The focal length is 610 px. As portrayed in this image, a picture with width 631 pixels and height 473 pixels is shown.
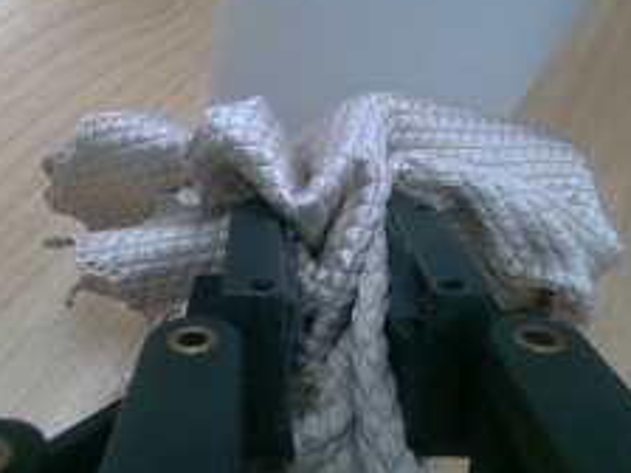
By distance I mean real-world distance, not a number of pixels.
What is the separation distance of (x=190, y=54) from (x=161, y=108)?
0.089 ft

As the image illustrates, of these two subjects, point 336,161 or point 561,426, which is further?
point 336,161

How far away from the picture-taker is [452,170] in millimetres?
99

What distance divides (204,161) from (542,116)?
168 millimetres

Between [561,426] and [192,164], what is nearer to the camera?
[561,426]

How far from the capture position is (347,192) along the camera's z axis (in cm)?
9.4

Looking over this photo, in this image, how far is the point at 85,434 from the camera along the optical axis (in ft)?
0.218

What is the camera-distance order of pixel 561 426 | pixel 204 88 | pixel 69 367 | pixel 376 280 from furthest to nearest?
pixel 204 88 > pixel 69 367 > pixel 376 280 > pixel 561 426

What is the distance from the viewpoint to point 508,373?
0.213 feet

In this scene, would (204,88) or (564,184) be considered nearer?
(564,184)

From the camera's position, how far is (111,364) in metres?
0.146

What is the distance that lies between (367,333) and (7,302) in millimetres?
106

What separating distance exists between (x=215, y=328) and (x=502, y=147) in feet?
0.199

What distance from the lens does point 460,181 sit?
9.8 centimetres

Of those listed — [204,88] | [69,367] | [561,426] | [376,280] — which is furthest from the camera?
[204,88]

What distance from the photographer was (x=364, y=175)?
0.093 m

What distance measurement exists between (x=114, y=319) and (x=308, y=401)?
0.084 metres

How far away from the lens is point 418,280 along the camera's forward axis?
80mm

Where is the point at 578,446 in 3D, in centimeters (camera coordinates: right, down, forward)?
(2.3, 1.8, 5.6)

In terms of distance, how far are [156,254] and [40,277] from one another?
0.227ft

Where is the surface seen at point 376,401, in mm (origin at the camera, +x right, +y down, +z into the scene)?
(7, 21, 79)

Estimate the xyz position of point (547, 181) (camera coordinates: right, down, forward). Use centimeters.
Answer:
(3.8, -0.9, 10.4)

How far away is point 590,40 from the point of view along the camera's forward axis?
0.260 meters
